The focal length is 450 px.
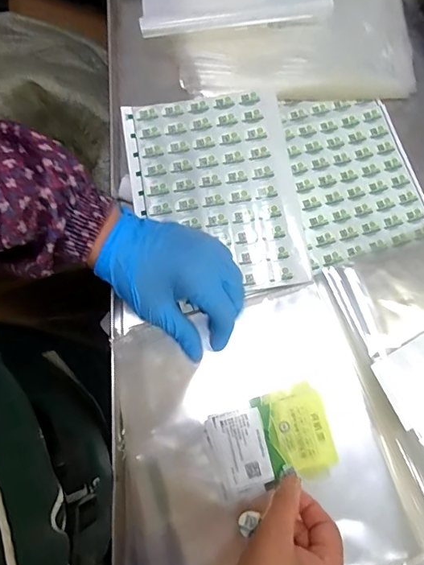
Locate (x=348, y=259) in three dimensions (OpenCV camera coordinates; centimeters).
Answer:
(14.1, -2.4, 45.9)

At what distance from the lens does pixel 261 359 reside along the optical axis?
44.3 cm

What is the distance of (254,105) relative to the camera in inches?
18.16

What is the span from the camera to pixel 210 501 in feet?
1.348

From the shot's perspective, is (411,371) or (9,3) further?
(9,3)

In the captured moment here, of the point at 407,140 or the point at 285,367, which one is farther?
the point at 407,140

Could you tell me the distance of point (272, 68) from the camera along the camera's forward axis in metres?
0.499

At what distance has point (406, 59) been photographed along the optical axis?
20.70 inches

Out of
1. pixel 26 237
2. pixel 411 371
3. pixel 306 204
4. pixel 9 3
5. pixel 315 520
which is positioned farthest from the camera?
pixel 9 3

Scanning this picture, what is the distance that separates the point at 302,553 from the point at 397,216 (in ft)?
1.089

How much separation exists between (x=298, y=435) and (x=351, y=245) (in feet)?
0.643

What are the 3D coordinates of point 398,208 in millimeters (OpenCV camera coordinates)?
(205, -82, 484)

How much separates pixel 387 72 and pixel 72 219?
1.378ft

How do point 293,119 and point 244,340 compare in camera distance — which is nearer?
point 244,340

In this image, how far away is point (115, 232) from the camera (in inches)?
13.03

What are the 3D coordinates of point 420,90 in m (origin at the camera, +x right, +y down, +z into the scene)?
(0.251, -0.231, 0.520)

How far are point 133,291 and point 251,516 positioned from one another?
19.4 cm

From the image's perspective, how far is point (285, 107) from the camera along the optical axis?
501 millimetres

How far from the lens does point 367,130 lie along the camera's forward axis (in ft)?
1.654

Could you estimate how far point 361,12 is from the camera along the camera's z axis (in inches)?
20.86

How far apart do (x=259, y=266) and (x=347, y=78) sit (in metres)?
0.262

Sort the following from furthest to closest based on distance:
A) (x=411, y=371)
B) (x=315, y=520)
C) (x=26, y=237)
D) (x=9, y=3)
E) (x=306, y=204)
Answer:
1. (x=9, y=3)
2. (x=306, y=204)
3. (x=411, y=371)
4. (x=315, y=520)
5. (x=26, y=237)

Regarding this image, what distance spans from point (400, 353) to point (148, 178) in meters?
0.300
